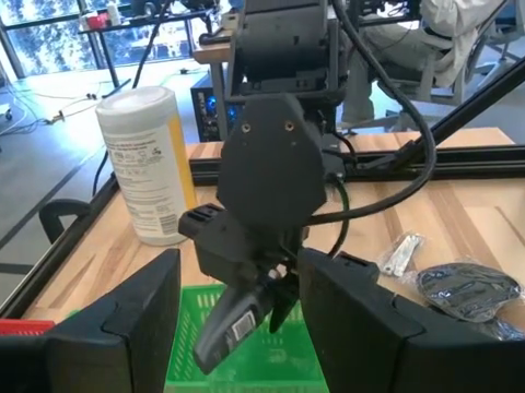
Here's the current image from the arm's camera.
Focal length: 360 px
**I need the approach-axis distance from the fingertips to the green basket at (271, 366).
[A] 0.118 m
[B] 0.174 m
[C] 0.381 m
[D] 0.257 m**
B

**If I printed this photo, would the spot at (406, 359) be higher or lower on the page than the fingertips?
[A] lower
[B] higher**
A

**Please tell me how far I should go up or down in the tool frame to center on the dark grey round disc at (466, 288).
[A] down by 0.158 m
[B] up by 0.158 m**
A

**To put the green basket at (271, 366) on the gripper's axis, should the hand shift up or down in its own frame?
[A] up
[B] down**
B

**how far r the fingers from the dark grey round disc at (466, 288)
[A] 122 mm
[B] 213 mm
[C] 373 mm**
C

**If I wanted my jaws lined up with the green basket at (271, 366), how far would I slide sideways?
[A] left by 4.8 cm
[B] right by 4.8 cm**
B

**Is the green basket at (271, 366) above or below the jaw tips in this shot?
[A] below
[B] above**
A

